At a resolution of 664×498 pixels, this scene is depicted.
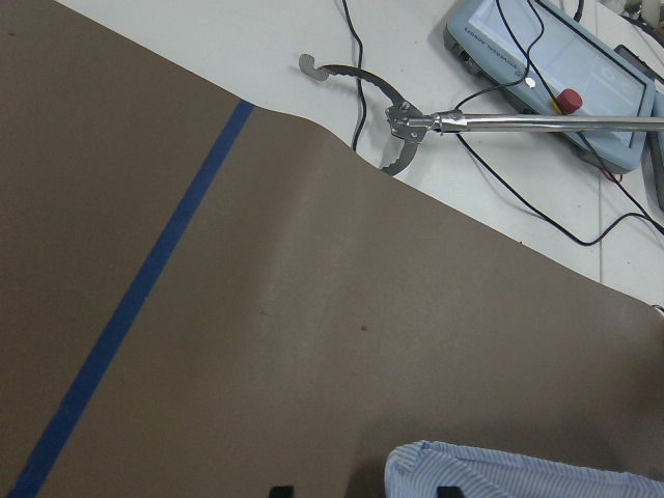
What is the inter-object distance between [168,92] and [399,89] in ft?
1.03

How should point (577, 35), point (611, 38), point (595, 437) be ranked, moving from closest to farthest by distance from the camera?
1. point (595, 437)
2. point (577, 35)
3. point (611, 38)

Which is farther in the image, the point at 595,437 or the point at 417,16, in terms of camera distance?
the point at 417,16

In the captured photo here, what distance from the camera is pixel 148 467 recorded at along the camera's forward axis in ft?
0.70

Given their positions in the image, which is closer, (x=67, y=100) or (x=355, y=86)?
(x=67, y=100)

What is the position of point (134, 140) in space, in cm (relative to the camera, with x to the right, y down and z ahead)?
(-11.4, -6.4, 27.8)

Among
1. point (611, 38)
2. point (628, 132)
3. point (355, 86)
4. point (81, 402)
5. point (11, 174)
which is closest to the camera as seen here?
point (81, 402)

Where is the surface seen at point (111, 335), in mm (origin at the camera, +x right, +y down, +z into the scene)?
(-105, 40, 229)

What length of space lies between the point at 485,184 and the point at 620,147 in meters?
0.21

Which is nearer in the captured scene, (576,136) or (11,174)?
(11,174)

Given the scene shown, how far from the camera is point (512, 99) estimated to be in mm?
598

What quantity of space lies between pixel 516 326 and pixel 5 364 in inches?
11.37

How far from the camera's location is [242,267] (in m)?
0.27

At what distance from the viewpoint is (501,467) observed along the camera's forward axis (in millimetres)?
253

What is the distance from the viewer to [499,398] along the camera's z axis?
294mm

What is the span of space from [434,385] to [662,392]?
192 millimetres

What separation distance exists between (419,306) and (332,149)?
0.389ft

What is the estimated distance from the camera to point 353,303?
28.5cm

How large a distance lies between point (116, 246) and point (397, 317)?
163mm

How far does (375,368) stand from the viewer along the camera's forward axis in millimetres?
272

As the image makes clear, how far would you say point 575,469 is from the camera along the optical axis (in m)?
0.26

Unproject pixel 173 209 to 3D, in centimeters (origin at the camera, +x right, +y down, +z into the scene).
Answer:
(-8.8, -2.4, 26.8)

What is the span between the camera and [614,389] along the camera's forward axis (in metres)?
0.33
